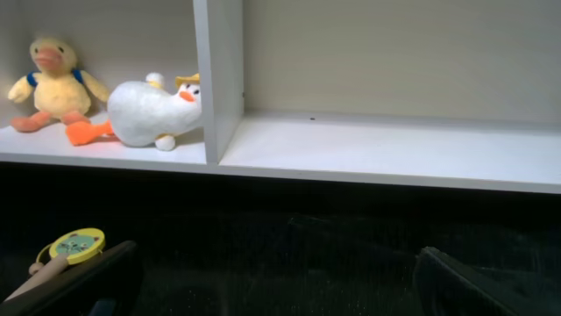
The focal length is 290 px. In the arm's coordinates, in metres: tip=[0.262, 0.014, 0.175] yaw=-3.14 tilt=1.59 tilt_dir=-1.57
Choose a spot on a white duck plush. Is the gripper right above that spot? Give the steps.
White duck plush: at (152, 115)
Where the gripper would land: below the image
Error right in the image ≈ -0.142 m
Error up in the image ≈ 0.222 m
Image right, in the arm's axes = (cos(yaw), sin(yaw)) = (cos(-3.14), sin(-3.14)) = (-1.000, -0.002)
Image up, in the arm's axes = (-sin(yaw), cos(yaw)) = (0.002, -1.000)
Move = error right × image right + error up × image up = -0.142 × (-1.000, -0.002) + 0.222 × (0.002, -1.000) = (0.142, -0.222) m
Target = tip + move = (0.262, 0.014) + (0.142, -0.222) = (0.404, -0.208) m
Distance to move = √(0.142² + (-0.222)²) = 0.264 m
Lined up (within 0.02 m)? 0.264 ≥ 0.02, so no
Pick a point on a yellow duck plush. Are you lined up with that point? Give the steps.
Yellow duck plush: at (59, 82)
Where the gripper would land: below the image
Error right in the image ≈ -0.298 m
Error up in the image ≈ 0.303 m
Image right, in the arm's axes = (cos(yaw), sin(yaw)) = (cos(-3.14), sin(-3.14)) = (-1.000, -0.002)
Image up, in the arm's axes = (-sin(yaw), cos(yaw)) = (0.002, -1.000)
Move = error right × image right + error up × image up = -0.298 × (-1.000, -0.002) + 0.303 × (0.002, -1.000) = (0.299, -0.302) m
Target = tip + move = (0.262, 0.014) + (0.299, -0.302) = (0.561, -0.288) m
Distance to move = √(0.299² + (-0.302)²) = 0.425 m
Lined up (within 0.02 m)? 0.425 ≥ 0.02, so no
